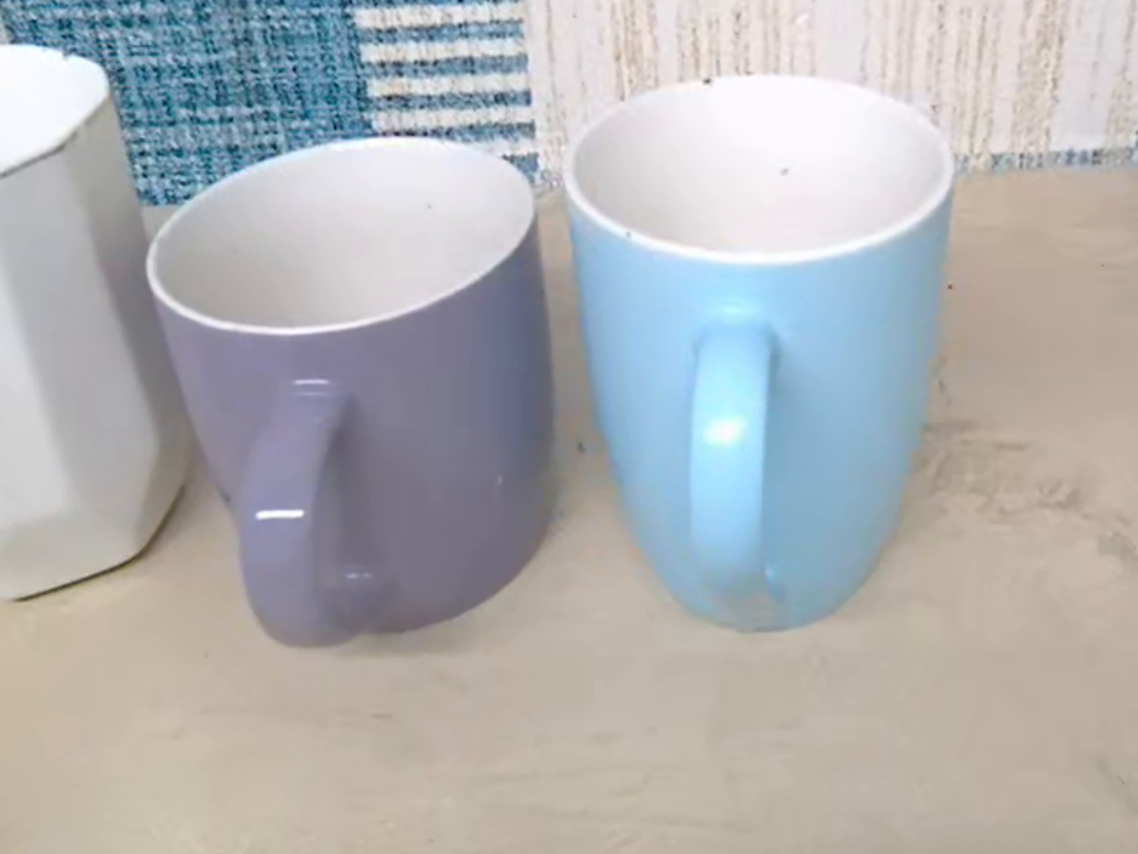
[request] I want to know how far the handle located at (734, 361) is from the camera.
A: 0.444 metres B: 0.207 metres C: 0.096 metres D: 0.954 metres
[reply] B
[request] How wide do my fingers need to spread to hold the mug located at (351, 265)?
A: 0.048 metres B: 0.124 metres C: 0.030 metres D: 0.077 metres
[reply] D
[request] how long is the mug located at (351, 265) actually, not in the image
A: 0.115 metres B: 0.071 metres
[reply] A
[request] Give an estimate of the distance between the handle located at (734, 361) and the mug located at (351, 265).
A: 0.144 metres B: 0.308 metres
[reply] A
